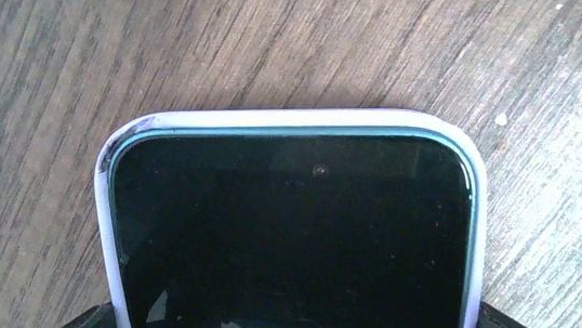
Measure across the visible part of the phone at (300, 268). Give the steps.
Actual size ~ 7.7 cm
Edge pixels: (106, 270), (482, 268)
Size in pixels = sqrt((482 - 106)**2 + (270 - 268)**2) = 376 px
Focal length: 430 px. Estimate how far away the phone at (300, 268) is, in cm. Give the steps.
Depth = focal length * actual size / size in pixels = 430 * 7.7 / 376 = 8.8 cm
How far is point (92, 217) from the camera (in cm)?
10.0
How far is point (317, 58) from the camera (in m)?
0.086
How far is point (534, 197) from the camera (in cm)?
8.8
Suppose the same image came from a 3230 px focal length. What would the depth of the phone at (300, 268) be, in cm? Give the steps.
Depth = focal length * actual size / size in pixels = 3230 * 7.7 / 376 = 66.1 cm
